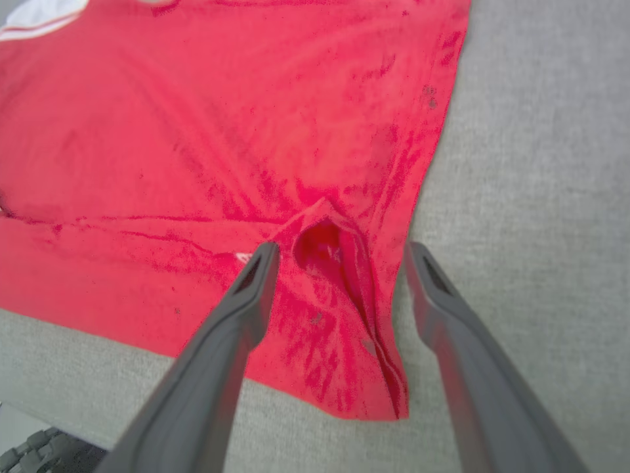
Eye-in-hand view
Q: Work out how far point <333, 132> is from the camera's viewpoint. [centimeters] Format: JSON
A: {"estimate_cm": 17.3}
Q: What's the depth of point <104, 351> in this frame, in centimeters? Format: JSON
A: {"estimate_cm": 19.5}
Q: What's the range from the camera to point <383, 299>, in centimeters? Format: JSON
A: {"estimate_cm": 14.8}
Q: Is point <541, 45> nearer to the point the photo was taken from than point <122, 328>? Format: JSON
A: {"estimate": true}
